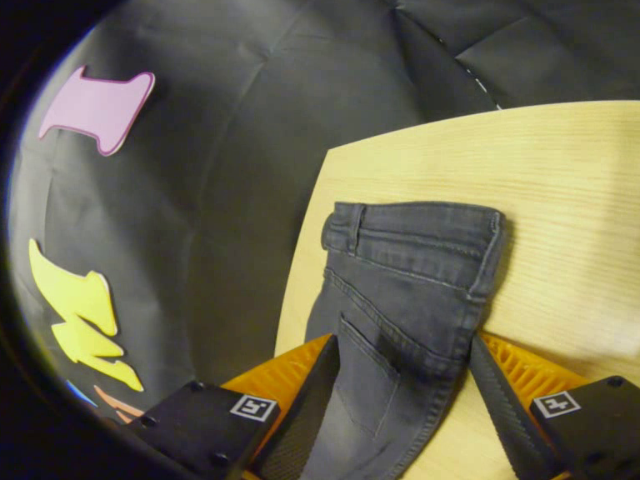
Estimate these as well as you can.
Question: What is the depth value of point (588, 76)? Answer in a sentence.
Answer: It's roughly 30.9 centimetres from the lens.

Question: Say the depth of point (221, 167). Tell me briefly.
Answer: About 40.5 centimetres from the camera.

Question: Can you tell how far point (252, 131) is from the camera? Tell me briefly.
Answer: Looks like 40.3 centimetres.

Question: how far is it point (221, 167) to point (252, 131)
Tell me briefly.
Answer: roughly 8.0 centimetres

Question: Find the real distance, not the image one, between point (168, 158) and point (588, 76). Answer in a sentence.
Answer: I get 95.3 centimetres.

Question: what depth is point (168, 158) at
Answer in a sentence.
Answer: The depth is 39.2 centimetres.

